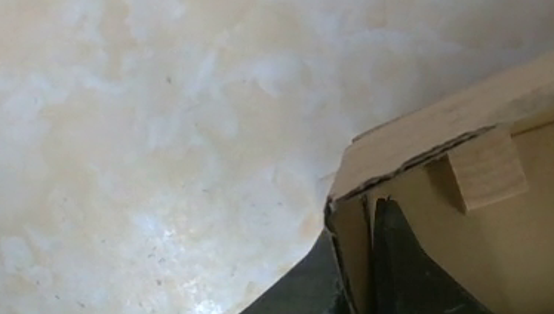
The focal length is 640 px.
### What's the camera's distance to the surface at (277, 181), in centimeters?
Somewhere near 28.2cm.

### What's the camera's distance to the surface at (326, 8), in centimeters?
Somewhere near 26.9cm.

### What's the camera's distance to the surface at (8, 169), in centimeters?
Somewhere near 30.9cm.

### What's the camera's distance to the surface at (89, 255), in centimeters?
Somewhere near 30.5cm.

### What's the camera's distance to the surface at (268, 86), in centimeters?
Somewhere near 27.9cm.

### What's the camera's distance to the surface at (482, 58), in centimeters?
Somewhere near 25.7cm.

